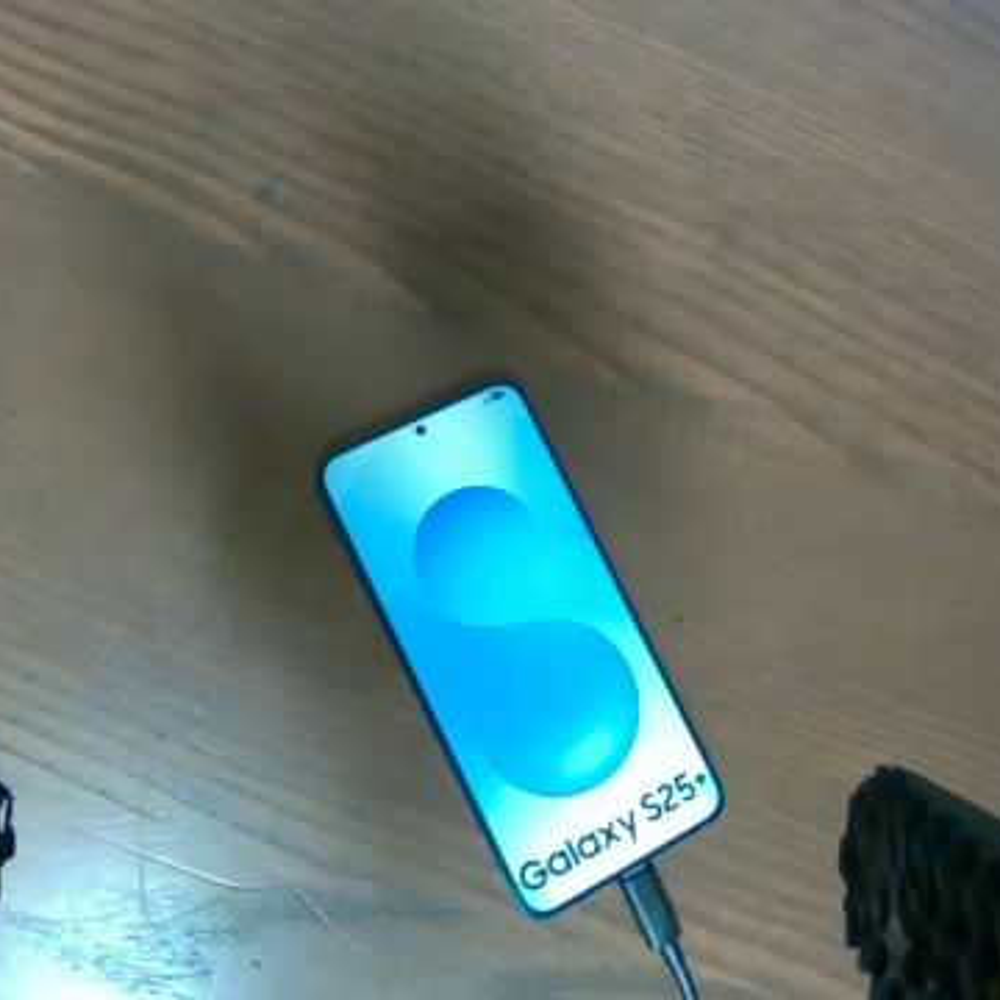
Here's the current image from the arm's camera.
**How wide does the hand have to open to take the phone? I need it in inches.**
2.9 in

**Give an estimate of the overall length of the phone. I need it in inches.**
6.2 in

